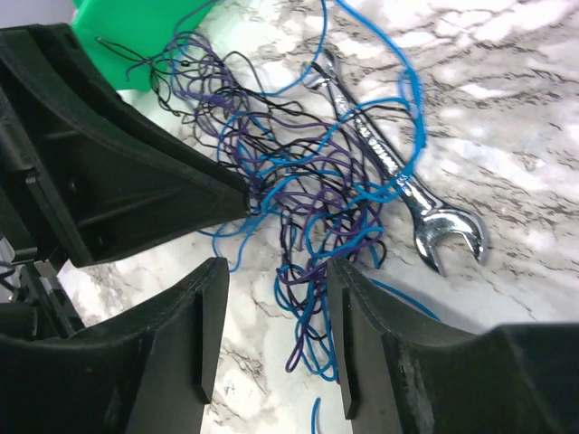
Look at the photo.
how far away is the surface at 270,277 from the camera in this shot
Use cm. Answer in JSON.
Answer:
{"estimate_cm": 21.6}
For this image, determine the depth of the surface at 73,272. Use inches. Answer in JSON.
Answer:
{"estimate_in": 15.4}
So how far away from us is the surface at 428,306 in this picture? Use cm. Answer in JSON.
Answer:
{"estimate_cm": 15.8}
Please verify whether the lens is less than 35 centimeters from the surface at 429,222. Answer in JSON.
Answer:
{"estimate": true}
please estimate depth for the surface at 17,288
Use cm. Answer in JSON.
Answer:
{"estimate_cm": 44.6}
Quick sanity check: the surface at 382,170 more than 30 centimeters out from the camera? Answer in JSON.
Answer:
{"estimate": false}
